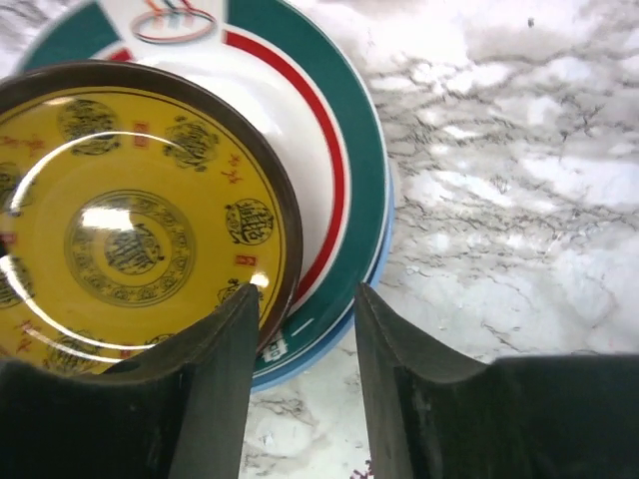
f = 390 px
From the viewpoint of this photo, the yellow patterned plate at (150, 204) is 19.2 centimetres away.
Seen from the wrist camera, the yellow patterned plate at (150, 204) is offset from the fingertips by 7.8 centimetres left.
